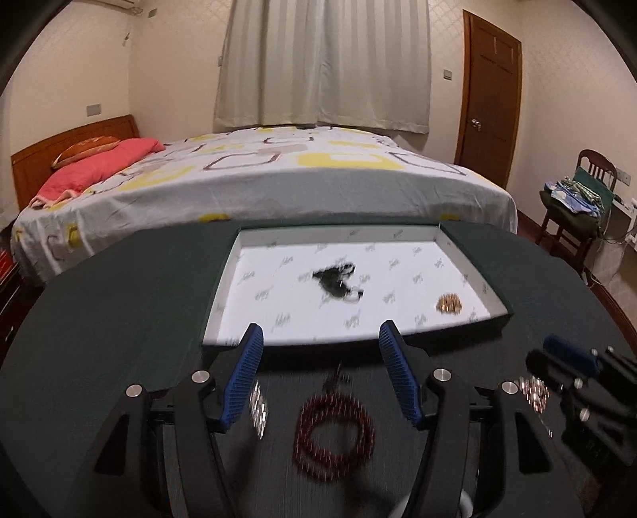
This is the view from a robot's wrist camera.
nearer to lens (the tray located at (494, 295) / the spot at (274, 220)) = tray located at (494, 295)
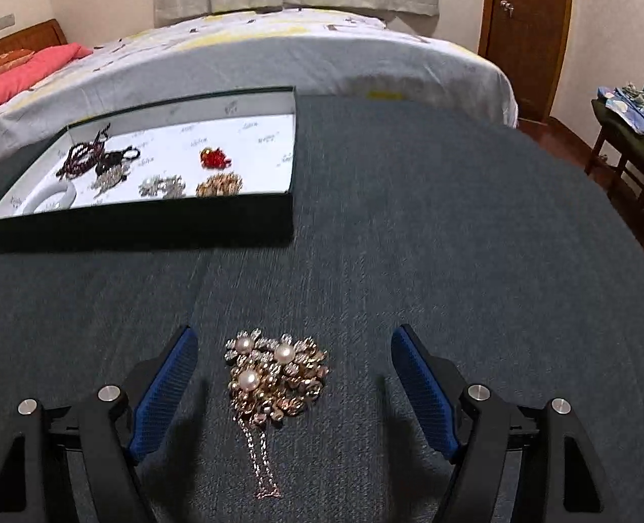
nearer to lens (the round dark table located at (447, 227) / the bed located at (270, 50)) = round dark table
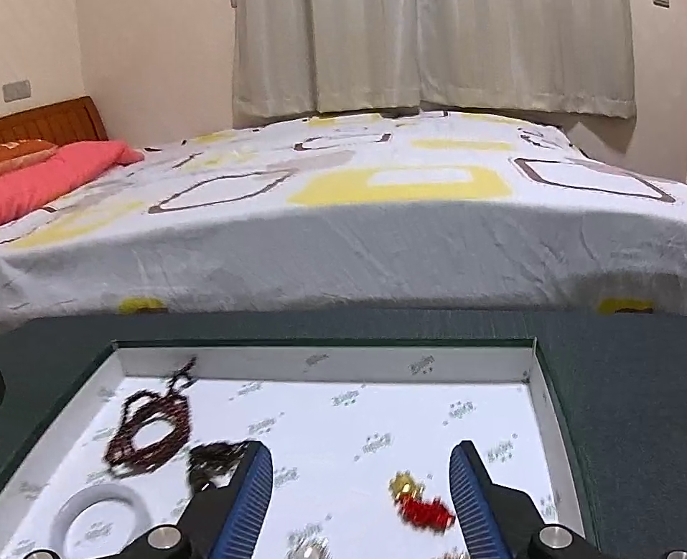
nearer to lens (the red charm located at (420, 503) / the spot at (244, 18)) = red charm located at (420, 503)
